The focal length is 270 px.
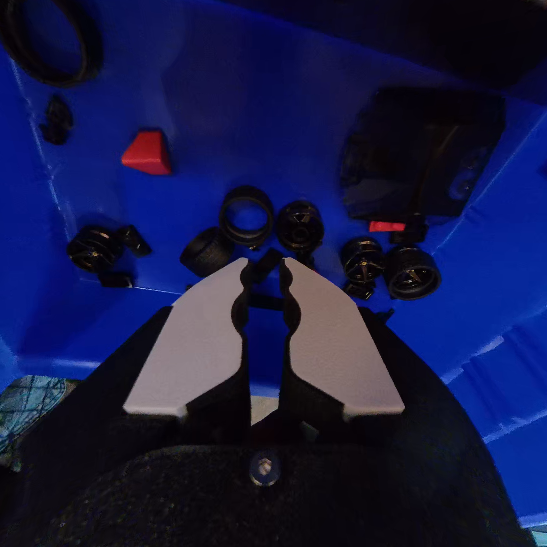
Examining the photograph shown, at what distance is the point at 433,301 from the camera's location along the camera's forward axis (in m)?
0.143

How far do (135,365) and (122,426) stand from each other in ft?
0.054

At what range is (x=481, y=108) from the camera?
0.309 feet

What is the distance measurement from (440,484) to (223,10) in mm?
131

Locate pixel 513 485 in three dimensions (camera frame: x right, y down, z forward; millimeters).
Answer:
(89, 79, 101)

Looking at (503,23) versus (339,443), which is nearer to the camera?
(339,443)

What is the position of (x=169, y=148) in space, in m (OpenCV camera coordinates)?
(-0.042, -0.049, 0.109)

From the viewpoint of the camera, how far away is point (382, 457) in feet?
0.167

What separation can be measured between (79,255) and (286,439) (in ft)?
0.412

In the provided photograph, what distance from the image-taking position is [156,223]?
13.1 centimetres

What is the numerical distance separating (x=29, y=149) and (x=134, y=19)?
0.202 ft

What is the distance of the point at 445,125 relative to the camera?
0.309 ft

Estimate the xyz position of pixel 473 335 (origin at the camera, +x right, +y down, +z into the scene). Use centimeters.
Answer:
(8.8, 2.8, 12.1)

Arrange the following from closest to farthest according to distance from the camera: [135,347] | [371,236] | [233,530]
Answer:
1. [233,530]
2. [135,347]
3. [371,236]

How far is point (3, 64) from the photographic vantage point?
0.287ft

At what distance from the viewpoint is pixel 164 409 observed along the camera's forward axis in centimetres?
6.2

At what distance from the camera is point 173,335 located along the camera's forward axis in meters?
0.082

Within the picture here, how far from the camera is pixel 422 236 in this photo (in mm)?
134

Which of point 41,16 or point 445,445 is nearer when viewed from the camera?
point 445,445

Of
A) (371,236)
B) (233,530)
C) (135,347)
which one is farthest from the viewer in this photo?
(371,236)

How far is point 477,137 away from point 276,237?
86 millimetres

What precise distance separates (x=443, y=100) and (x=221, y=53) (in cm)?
7.6
